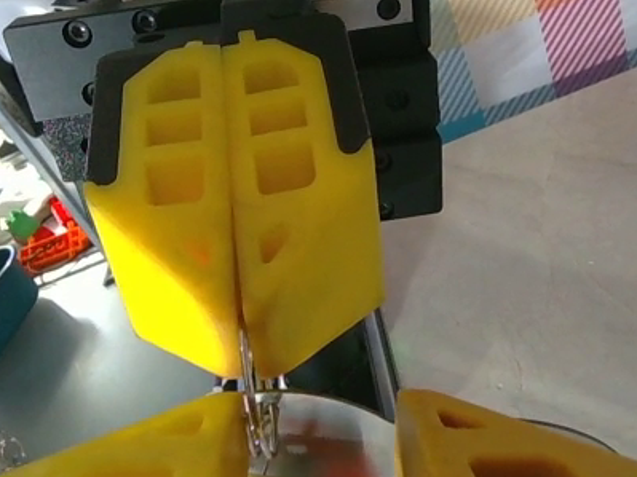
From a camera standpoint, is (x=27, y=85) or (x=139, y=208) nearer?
(x=139, y=208)

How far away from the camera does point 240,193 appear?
9.9cm

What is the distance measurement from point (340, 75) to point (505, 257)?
1.452 ft

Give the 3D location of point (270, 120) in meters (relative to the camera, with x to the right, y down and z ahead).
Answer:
(-0.009, -0.021, 0.111)

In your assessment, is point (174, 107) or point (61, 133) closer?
point (174, 107)

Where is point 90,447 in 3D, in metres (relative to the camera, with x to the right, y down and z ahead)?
(-0.027, 0.025, 0.076)

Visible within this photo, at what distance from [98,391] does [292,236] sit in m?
0.569

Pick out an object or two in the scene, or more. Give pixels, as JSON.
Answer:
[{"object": "keyring", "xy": [261, 409]}]

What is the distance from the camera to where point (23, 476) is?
7.0 cm

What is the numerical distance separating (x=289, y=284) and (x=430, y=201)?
3.43 inches

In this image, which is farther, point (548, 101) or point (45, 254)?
point (45, 254)

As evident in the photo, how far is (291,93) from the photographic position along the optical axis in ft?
0.366

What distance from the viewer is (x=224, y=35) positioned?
0.415 ft

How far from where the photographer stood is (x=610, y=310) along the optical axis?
451 mm

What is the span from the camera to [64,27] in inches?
5.44

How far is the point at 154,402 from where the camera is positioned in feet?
1.845

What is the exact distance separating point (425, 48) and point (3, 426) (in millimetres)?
617

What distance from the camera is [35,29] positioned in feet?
0.449
